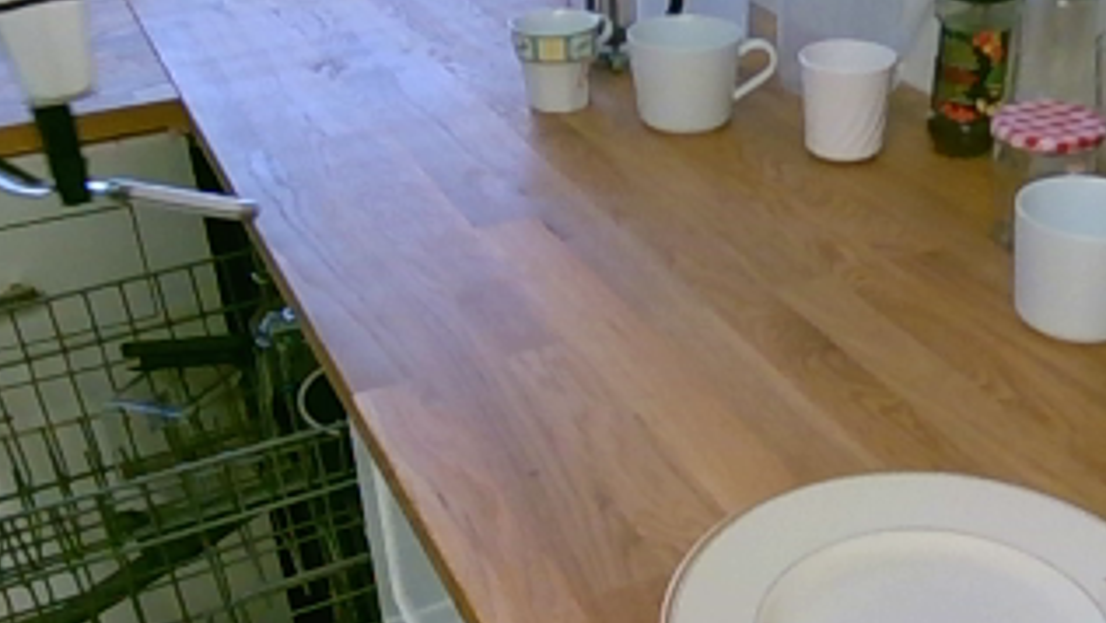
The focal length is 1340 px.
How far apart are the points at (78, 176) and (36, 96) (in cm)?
12.4
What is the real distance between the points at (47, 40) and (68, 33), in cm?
1.1
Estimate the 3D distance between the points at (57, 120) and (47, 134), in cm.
1.1
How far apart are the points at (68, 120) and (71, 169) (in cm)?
3.5
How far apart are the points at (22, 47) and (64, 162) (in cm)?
13.5
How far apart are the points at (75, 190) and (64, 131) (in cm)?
4.4
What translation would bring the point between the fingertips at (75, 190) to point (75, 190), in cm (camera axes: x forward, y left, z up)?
-1.0, -0.5, -0.2
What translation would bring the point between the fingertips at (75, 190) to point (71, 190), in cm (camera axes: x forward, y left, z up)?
-1.1, -0.3, -0.2
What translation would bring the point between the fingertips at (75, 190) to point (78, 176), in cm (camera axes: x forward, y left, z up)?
-1.4, -0.9, 0.7
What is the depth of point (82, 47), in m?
0.734
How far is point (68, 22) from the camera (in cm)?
72.6
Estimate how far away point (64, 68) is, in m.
0.734
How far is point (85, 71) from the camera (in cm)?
74.0
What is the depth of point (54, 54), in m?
0.728
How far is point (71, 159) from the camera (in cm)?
84.4
